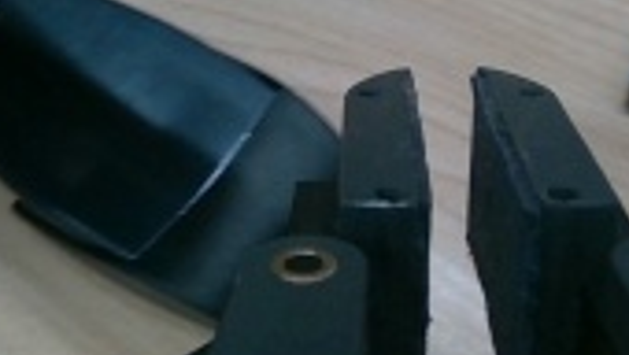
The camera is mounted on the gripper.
### Estimate the camera's range to pixel x=397, y=319. [cm]
8.0

### What's the distance to pixel x=571, y=353 from the camera position? [cm]
7.6

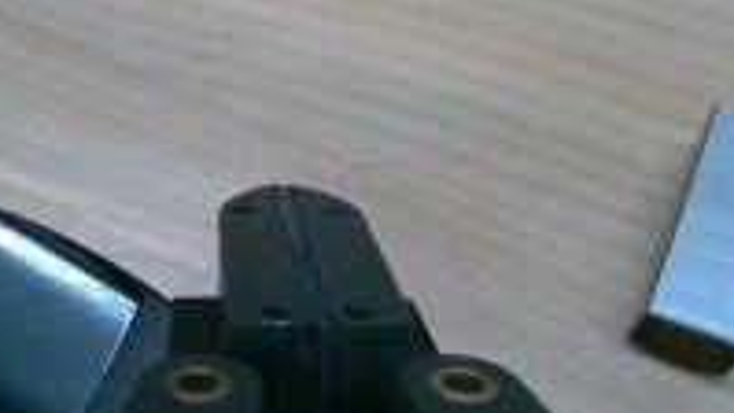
### Estimate the camera's range to pixel x=197, y=355. [cm]
7.0

### What's the distance to pixel x=676, y=293 from the camera position? [cm]
11.2

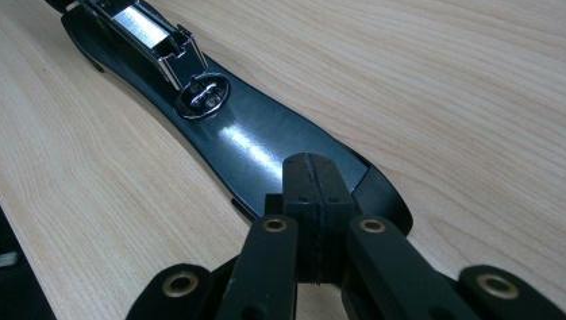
### Estimate the camera's range to pixel x=308, y=27. [cm]
17.8

### What's the distance to pixel x=99, y=200 from the camera position? [cm]
14.3

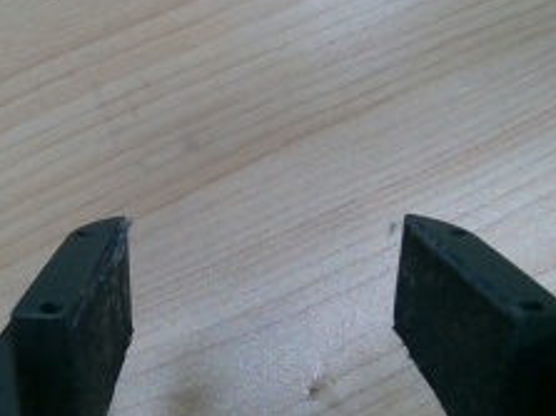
### Estimate the camera's range to pixel x=305, y=387. [cm]
13.3

### What's the distance to pixel x=512, y=347 from the camera position? [cm]
7.3

